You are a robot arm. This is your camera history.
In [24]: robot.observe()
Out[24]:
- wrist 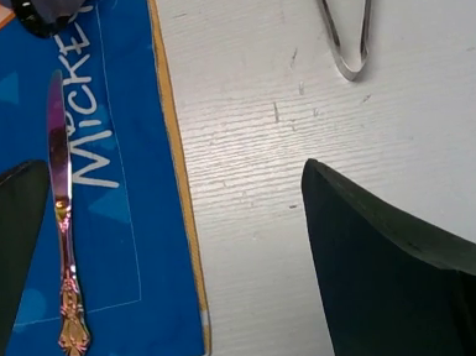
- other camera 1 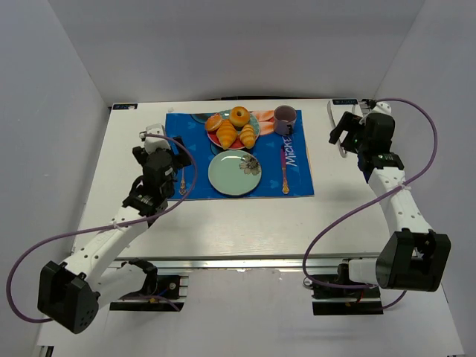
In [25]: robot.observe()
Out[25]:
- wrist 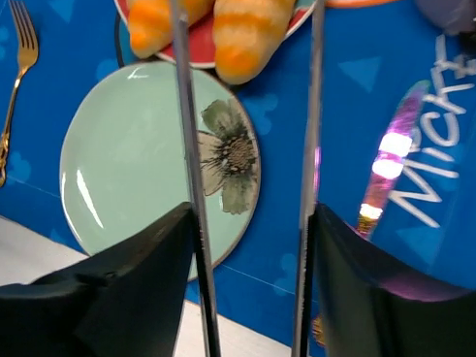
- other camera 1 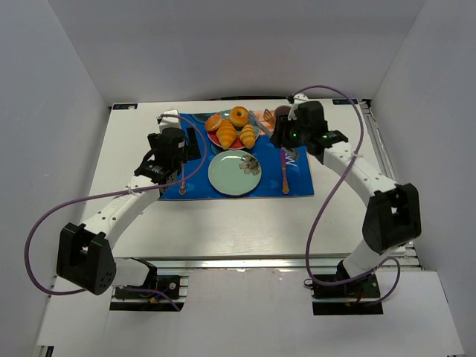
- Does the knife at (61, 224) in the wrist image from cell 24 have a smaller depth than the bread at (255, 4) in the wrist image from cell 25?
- no
